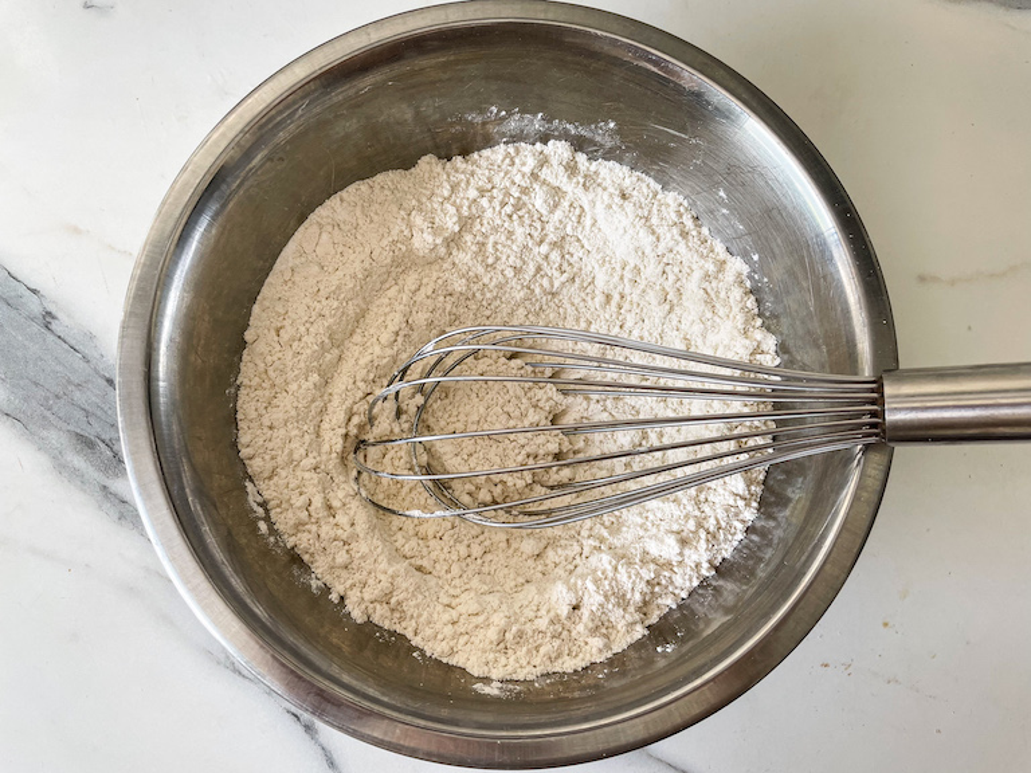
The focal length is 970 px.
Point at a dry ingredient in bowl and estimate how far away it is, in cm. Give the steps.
Position in the image: (475, 279)
Endpoints: (483, 150), (496, 678)
Apparent size = √((496 − 483)² + (678 − 150)²) = 528 px
Physical size ≈ 16.9 cm
Distance = focal length × physical size / apparent size = 970 × 16.9 / 528 = 31.0 cm
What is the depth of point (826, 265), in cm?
28.8
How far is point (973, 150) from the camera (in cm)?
33.7
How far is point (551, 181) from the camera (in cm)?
32.2
